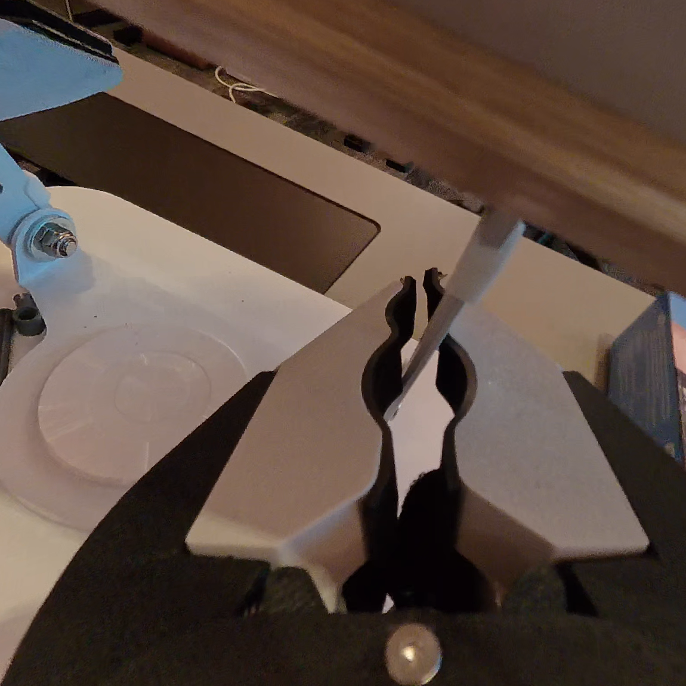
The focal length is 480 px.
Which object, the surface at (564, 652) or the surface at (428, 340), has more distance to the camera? surface at (428, 340)
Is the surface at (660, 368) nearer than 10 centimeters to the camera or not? no
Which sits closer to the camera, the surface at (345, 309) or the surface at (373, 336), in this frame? surface at (373, 336)
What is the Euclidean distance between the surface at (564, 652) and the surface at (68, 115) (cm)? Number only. 43.7
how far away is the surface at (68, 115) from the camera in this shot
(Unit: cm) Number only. 37.5
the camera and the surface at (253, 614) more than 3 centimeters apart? yes
